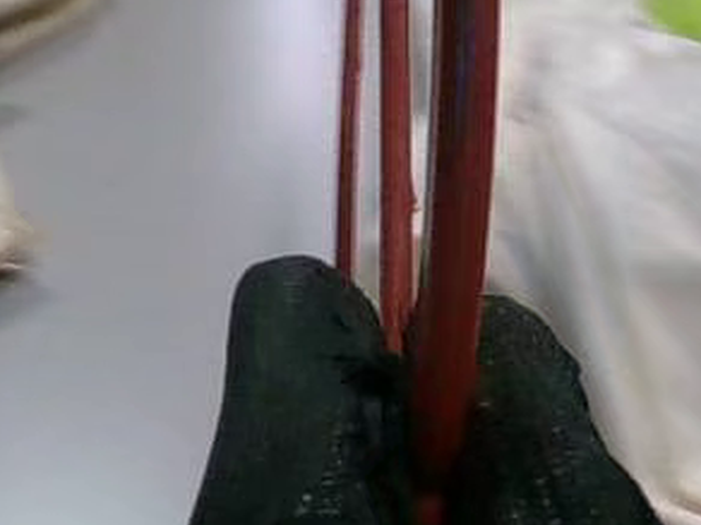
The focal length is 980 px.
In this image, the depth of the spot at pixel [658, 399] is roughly 0.225 m.
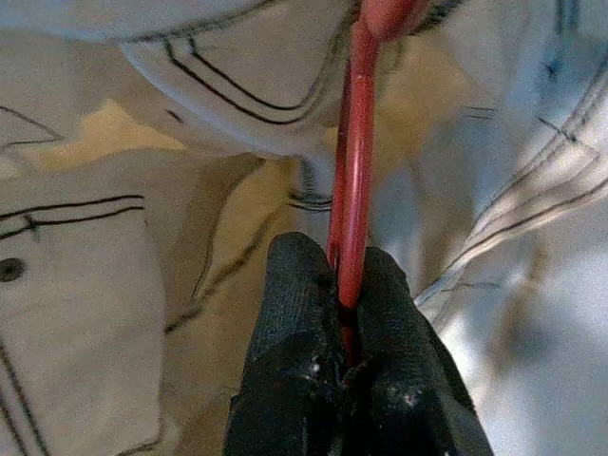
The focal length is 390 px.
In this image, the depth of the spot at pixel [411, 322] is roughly 0.066 m.
